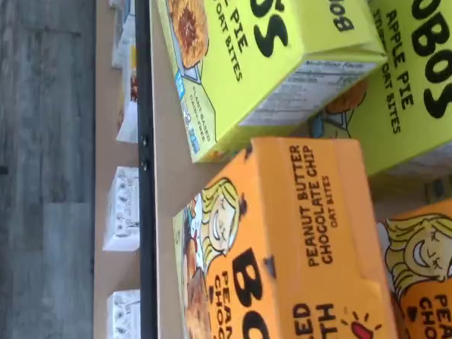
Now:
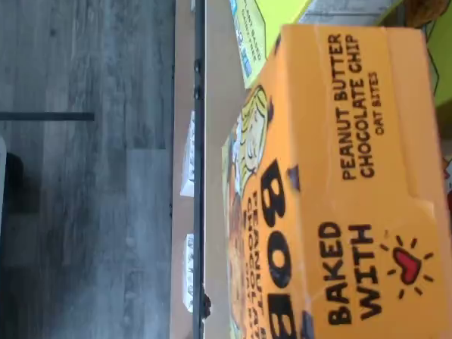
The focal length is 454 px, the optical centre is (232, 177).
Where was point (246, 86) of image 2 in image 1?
[193, 160]
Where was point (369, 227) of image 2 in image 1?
[332, 306]
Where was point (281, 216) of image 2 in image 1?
[258, 298]
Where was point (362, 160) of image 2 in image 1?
[322, 249]
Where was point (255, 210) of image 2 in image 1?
[226, 289]
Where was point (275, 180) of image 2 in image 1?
[250, 266]
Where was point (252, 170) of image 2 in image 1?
[220, 251]
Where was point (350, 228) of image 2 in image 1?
[317, 307]
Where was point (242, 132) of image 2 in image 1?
[204, 212]
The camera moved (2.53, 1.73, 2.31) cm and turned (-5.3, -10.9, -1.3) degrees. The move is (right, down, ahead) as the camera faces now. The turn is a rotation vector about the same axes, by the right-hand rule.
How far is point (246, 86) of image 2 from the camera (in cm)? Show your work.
In image 1: (193, 160)
Lens distortion: small
With the camera's turn undone = (193, 160) rotated by (5.3, 10.9, 1.3) degrees = (281, 118)
Shift in x = 281 − 246 = 35 px
Pixels from centre = 281 − 232 = 49 px
Depth = (focal length × move right − pixels from centre × move ahead) / shift = (454 × 2.53 − 49 × 2.31) / 35 = (1148.62 − 113.19) / 35 = 1035.43 / 35 = 29.6 cm
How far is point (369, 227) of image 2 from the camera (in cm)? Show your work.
In image 1: (332, 306)
Lens distortion: small
With the camera's turn undone = (332, 306) rotated by (5.3, 10.9, 1.3) degrees = (422, 271)
Shift in x = 422 − 369 = 53 px
Pixels from centre = 422 − 232 = 190 px
Depth = (focal length × move right − pixels from centre × move ahead) / shift = (454 × 2.53 − 190 × 2.31) / 53 = (1148.62 − 438.9) / 53 = 709.72 / 53 = 13.4 cm
